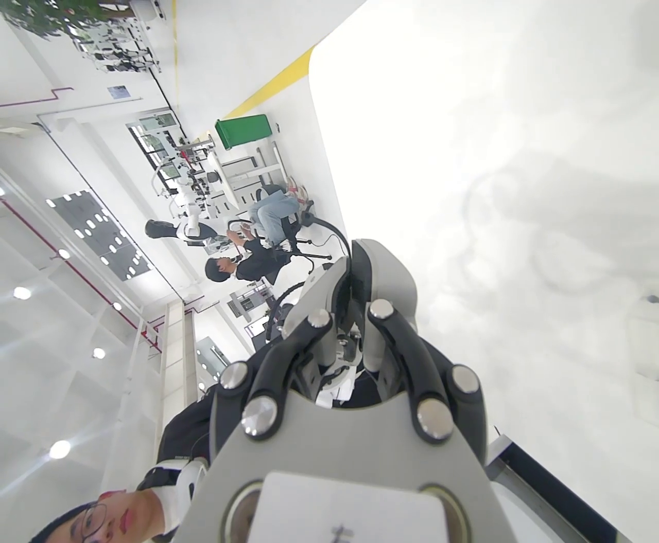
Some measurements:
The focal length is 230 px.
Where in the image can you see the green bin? [243, 130]
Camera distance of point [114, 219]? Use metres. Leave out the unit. 4.89
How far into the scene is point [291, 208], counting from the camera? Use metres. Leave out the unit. 2.25
